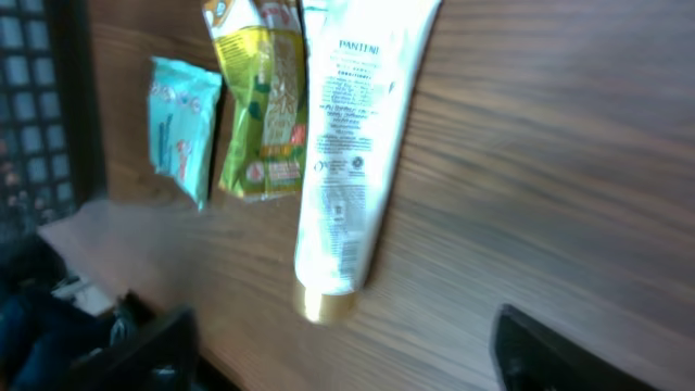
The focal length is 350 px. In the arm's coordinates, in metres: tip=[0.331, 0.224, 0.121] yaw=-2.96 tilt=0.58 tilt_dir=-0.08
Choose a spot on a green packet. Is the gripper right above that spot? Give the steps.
Green packet: at (254, 26)
Going straight down, the gripper lands at: (470, 199)
Error right in the image ≈ -0.118 m
Error up in the image ≈ 0.096 m
Image right, in the arm's axes = (cos(yaw), sin(yaw)) = (cos(-2.96), sin(-2.96)) = (-0.984, -0.181)
Image up, in the arm's axes = (-sin(yaw), cos(yaw)) = (0.181, -0.984)
Move = error right * image right + error up * image up = -0.118 * (-0.984, -0.181) + 0.096 * (0.181, -0.984) = (0.133, -0.073) m
Target = tip + move = (0.331, 0.224) + (0.133, -0.073) = (0.464, 0.151) m
Distance to move = sqrt(0.133^2 + (-0.073)^2) = 0.152 m
Lined up (within 0.02 m)? 0.152 >= 0.02, so no
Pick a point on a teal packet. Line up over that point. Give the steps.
Teal packet: at (185, 88)
Going straight down, the gripper lands at: (470, 199)
Error right in the image ≈ -0.241 m
Error up in the image ≈ 0.062 m
Image right, in the arm's axes = (cos(yaw), sin(yaw)) = (cos(-2.96), sin(-2.96)) = (-0.984, -0.181)
Image up, in the arm's axes = (-sin(yaw), cos(yaw)) = (0.181, -0.984)
Move = error right * image right + error up * image up = -0.241 * (-0.984, -0.181) + 0.062 * (0.181, -0.984) = (0.248, -0.017) m
Target = tip + move = (0.331, 0.224) + (0.248, -0.017) = (0.579, 0.207) m
Distance to move = sqrt(0.248^2 + (-0.017)^2) = 0.249 m
Lined up before the move (within 0.02 m)? 0.249 >= 0.02, so no
